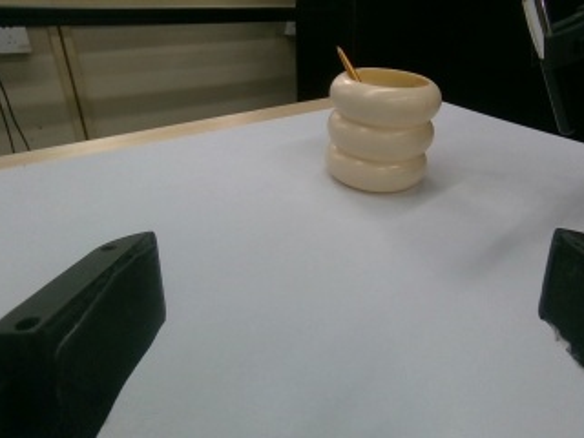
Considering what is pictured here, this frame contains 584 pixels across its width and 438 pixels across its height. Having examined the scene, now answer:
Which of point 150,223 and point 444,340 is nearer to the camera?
point 444,340

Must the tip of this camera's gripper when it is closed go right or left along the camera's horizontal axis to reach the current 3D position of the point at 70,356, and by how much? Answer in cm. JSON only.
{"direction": "left", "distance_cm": 4.9}

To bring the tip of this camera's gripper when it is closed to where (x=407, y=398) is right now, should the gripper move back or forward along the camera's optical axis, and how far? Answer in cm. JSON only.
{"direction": "forward", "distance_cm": 8.0}

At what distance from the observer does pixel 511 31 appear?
2.984 ft

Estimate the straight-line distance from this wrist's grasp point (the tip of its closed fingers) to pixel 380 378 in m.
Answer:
0.121

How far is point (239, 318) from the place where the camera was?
0.234m

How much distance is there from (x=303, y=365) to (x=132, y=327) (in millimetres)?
147

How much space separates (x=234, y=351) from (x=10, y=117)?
1.432 metres

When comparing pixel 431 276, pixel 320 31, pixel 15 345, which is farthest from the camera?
pixel 320 31

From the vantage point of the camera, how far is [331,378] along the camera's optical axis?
0.658ft

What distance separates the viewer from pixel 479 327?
0.233m

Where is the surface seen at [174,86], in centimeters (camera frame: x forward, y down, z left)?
(159.2, -52.8, 46.7)

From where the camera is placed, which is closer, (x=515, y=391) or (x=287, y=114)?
(x=515, y=391)

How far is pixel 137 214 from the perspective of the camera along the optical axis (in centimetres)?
32.6

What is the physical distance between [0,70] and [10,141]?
22.0 cm

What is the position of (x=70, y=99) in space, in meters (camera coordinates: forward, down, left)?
(1.390, -0.413, 0.763)

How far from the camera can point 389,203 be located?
0.357 meters

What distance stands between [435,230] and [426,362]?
0.138 meters

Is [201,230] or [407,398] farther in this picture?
[201,230]

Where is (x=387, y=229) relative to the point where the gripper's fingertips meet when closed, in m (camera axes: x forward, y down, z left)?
(0.210, 0.002, -0.063)

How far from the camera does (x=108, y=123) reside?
1505mm

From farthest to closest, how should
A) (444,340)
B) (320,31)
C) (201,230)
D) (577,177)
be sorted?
(320,31)
(577,177)
(201,230)
(444,340)

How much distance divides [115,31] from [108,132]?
356mm

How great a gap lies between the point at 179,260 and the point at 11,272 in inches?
4.09

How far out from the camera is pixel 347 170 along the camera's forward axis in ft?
1.210

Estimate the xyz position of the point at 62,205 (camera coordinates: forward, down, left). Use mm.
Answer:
(334, -11, 189)

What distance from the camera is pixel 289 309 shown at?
241mm
